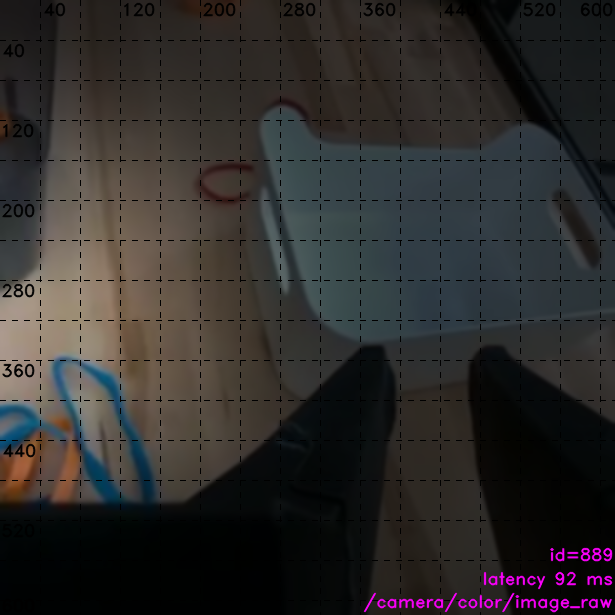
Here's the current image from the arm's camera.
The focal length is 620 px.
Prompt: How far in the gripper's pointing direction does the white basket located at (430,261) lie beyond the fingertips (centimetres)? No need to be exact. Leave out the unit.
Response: 28

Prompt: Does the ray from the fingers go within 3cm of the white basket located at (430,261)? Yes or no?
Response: No

